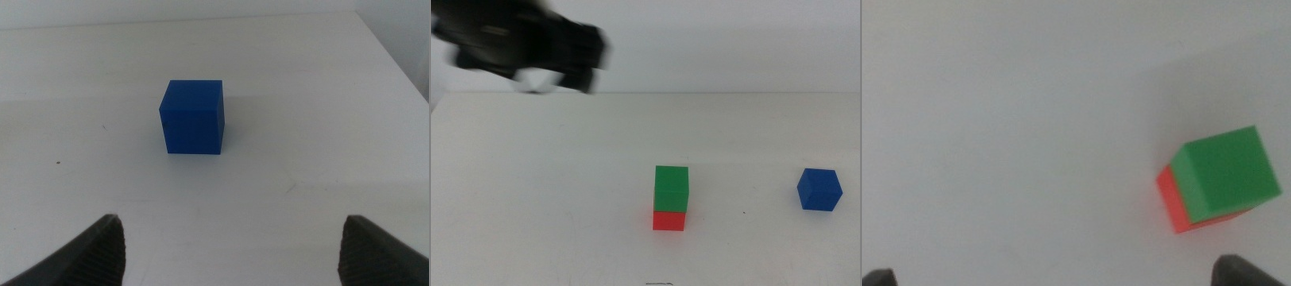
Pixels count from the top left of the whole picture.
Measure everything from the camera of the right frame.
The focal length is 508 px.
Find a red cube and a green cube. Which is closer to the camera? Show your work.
Red cube: at (1169, 198), depth ~ 39.6 cm
Green cube: at (1229, 171), depth ~ 31.3 cm
Compare the depths: 31.3 < 39.6
Closer: green cube
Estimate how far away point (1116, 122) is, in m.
0.436
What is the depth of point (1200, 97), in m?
0.440
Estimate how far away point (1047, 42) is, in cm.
45.8
